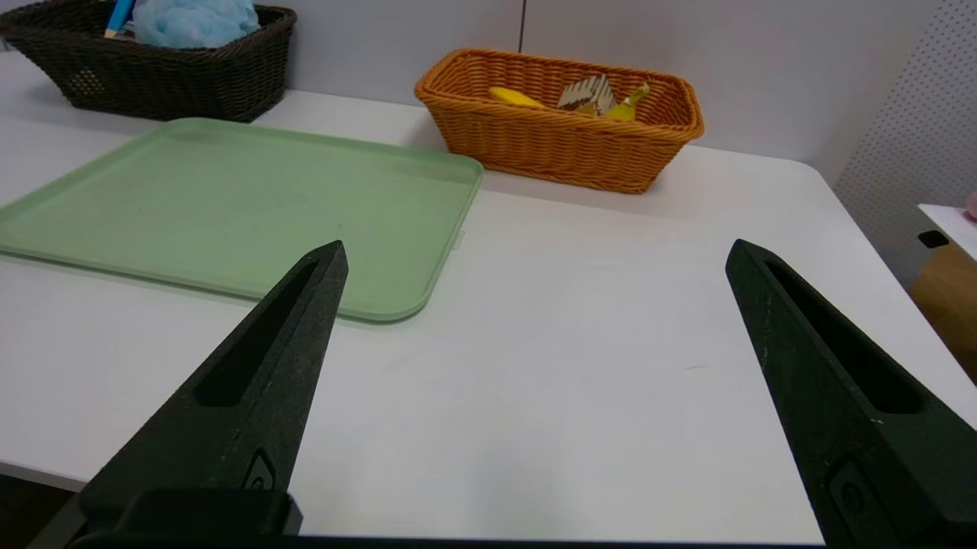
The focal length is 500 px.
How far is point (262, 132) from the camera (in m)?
0.58
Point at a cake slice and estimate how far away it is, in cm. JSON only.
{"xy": [583, 94], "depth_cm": 55.7}
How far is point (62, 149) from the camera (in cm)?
52.9
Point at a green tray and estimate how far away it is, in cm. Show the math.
Position in the image: (228, 207)
Edge pixels: (44, 186), (454, 243)
Span in pixels = √((454 − 44)² + (243 − 186)²) = 414 px
Real span ≈ 37.8 cm
Distance = focal length × real span ÷ span in pixels = 500 × 37.8 ÷ 414 = 45.7 cm
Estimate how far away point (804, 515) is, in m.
0.27
